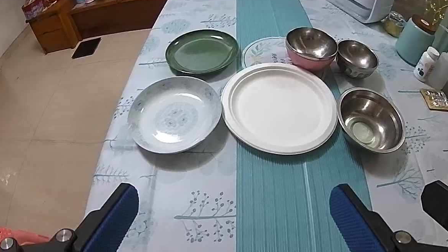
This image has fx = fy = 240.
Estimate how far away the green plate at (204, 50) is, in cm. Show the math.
Physical size ≈ 17.3 cm
Opposite edges: (165, 54), (238, 49)
Apparent size = sqrt((238 - 165)^2 + (54 - 49)^2) = 73 px
Distance from the camera = focal length * physical size / apparent size = 240 * 17.3 / 73 = 56.9 cm
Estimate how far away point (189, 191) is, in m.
0.354
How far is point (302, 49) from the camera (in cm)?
51.0
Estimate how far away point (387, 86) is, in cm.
49.0
